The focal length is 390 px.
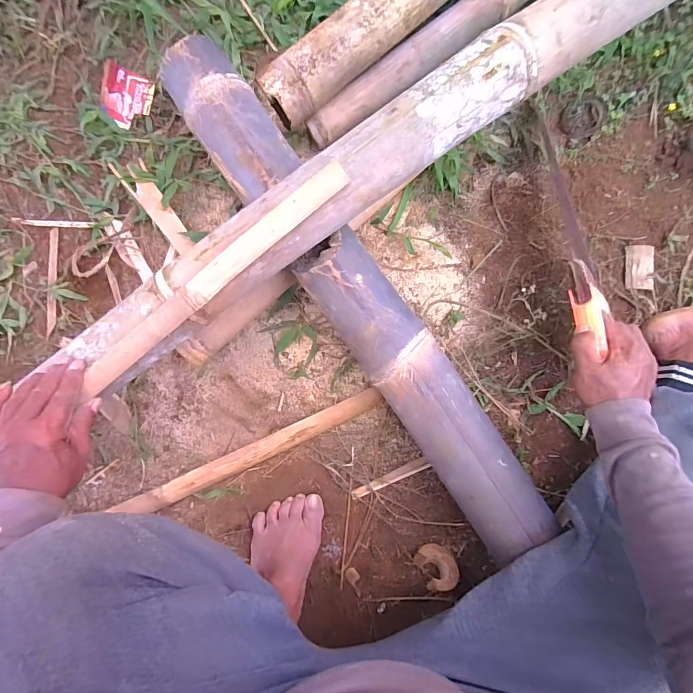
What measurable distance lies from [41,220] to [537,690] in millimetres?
924

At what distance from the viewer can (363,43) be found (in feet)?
1.773

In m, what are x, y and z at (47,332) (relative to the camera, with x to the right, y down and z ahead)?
(-0.485, -0.022, 0.626)

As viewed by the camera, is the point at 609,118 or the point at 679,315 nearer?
the point at 679,315

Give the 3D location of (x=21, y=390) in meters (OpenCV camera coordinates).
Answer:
(-0.342, 0.046, 0.407)

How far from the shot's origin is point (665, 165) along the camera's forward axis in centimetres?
61.7

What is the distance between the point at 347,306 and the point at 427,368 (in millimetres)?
125

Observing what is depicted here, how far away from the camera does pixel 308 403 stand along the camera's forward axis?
2.006 ft

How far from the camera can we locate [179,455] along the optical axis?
605 mm

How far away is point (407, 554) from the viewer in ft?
1.861

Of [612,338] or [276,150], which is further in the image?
[276,150]

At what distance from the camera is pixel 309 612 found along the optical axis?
565mm

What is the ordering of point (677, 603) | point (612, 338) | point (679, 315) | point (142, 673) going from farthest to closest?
1. point (679, 315)
2. point (612, 338)
3. point (677, 603)
4. point (142, 673)

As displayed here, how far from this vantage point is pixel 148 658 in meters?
0.248

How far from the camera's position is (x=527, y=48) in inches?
16.11

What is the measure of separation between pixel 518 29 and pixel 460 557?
673 mm

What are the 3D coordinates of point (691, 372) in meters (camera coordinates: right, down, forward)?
(0.462, 0.035, 0.516)

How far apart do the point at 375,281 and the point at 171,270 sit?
0.238m

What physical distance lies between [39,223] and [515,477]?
0.830m

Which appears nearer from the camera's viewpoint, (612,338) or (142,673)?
(142,673)

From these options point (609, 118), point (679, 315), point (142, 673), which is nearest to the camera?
point (142, 673)

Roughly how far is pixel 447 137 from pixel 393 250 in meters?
0.216

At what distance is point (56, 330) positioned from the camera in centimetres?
62.9
